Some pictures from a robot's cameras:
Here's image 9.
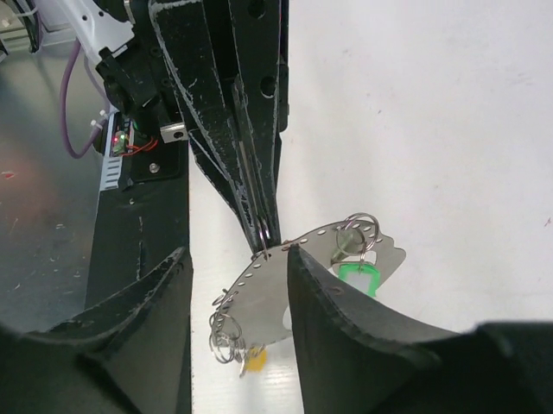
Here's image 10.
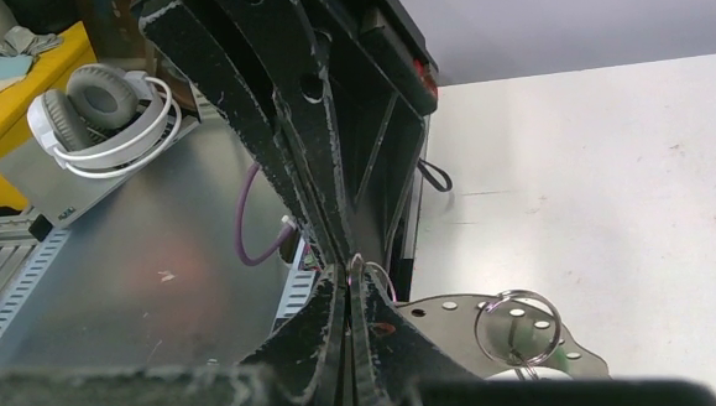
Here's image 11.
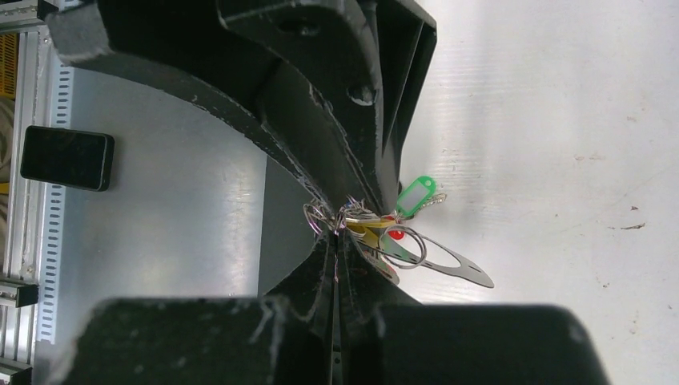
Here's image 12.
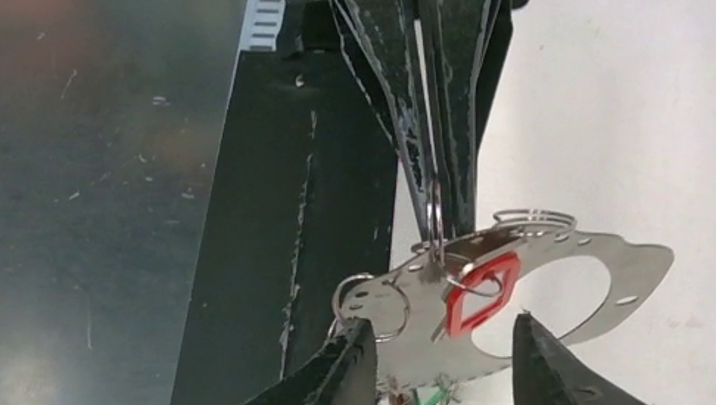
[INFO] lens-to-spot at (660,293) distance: 40cm.
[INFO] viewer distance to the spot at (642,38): 48cm.
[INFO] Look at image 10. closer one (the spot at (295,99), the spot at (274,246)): The spot at (295,99).
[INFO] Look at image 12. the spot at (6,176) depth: 49cm.
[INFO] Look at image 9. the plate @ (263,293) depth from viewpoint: 22cm.
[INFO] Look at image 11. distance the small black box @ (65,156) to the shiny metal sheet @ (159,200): 17cm.
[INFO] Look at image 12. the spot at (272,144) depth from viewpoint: 48cm.
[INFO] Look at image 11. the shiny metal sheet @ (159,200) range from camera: 45cm.
